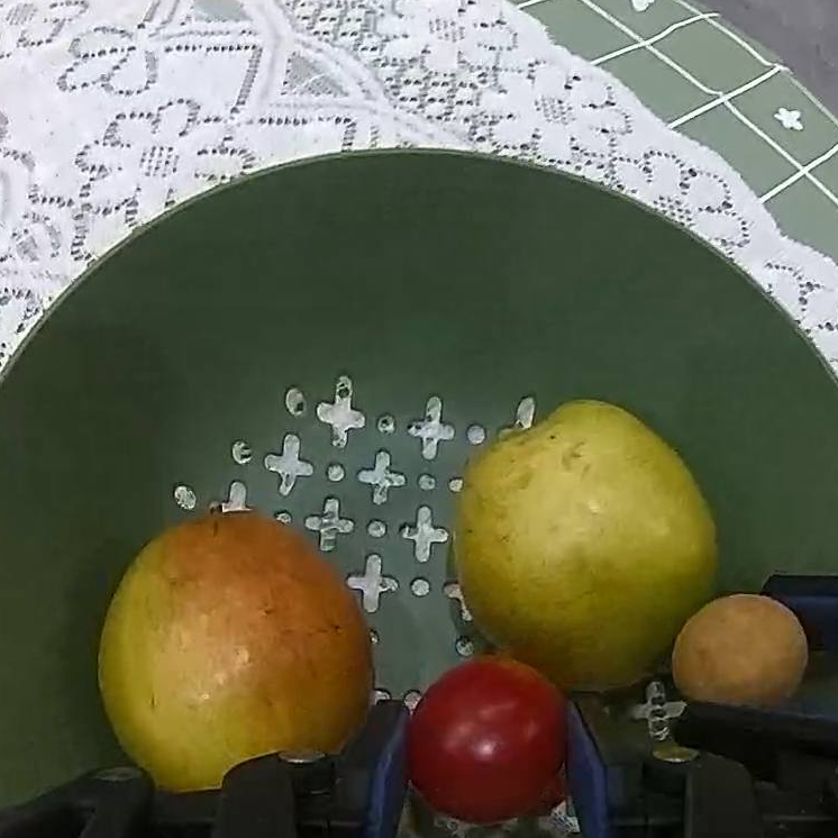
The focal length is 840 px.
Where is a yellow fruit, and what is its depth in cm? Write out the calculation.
Location: (582, 519)
Edges: (494, 642), (666, 445)
Size in pixels = sqrt((666 - 494)^2 + (642 - 445)^2) = 262 px
Real size: about 6.1 cm
Distance = focal length * real size / size in pixels = 840 * 6.1 / 262 = 19.6 cm
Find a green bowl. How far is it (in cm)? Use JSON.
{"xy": [320, 331], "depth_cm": 22.0}
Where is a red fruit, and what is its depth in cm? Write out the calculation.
Location: (489, 732)
Edges: (481, 822), (493, 656)
Size in pixels = sqrt((493 - 481)^2 + (822 - 656)^2) = 166 px
Real size: about 3.0 cm
Distance = focal length * real size / size in pixels = 840 * 3.0 / 166 = 15.2 cm
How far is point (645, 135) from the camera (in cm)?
31.7
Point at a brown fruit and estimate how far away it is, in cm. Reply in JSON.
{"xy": [738, 652], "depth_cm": 16.1}
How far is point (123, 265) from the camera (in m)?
0.160
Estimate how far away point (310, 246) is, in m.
0.192
